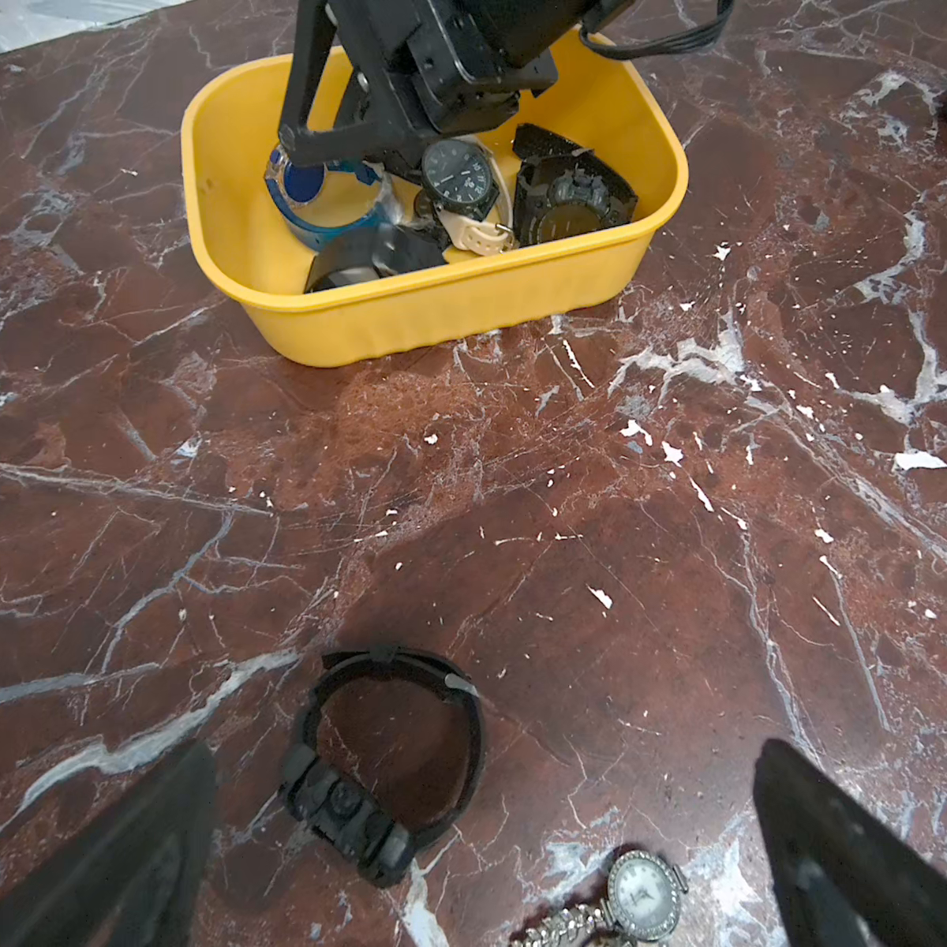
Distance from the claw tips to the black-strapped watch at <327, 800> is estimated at 11 centimetres.
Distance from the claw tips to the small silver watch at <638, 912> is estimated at 15 centimetres.
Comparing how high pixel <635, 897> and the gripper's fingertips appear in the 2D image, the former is lower.
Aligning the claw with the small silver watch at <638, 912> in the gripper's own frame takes 5 centimetres right and 14 centimetres down.
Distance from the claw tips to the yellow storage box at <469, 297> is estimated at 21 centimetres.
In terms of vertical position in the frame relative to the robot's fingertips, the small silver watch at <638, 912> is further down.
